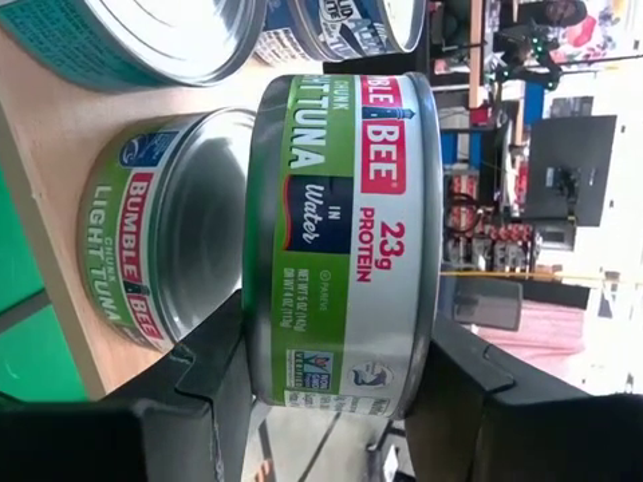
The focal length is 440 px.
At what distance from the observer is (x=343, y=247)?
0.246ft

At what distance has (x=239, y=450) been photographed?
0.079 m

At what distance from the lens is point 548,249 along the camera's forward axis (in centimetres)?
406.1

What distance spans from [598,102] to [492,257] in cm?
148.0

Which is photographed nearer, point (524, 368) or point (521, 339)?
point (524, 368)

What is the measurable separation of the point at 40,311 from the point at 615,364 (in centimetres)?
489.0

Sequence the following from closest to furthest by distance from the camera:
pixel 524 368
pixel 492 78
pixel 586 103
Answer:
1. pixel 524 368
2. pixel 492 78
3. pixel 586 103

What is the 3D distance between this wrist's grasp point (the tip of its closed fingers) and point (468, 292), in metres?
4.088

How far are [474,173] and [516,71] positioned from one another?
2.200 feet

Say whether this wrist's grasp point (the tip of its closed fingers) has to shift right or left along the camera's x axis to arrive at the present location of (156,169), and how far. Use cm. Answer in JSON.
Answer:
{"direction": "left", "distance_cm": 4.5}

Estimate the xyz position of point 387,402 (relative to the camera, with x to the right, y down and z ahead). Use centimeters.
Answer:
(1.3, 3.2, 8.8)

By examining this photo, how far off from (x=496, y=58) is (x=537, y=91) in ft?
2.557

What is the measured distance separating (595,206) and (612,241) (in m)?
1.499

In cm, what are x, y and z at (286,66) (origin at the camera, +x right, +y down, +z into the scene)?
(-1.8, -8.8, 21.8)

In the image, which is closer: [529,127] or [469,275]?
[529,127]

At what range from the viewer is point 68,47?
0.316 feet

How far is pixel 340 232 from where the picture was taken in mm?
75

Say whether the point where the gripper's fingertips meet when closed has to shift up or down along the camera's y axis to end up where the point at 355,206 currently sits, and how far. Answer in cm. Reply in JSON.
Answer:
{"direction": "up", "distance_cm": 2.4}

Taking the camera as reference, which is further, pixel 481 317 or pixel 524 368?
pixel 481 317

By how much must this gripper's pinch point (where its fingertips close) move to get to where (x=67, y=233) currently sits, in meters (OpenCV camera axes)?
(-0.073, -0.020, 0.007)

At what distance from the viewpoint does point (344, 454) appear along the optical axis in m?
3.433

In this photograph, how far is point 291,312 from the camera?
0.078 m

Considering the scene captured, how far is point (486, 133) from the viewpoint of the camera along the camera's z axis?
2853mm

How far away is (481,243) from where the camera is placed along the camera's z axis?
3.882 meters

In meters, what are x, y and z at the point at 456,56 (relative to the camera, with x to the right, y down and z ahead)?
(0.763, -1.054, 2.545)

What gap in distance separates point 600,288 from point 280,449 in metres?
3.178

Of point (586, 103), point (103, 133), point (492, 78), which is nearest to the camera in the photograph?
point (103, 133)
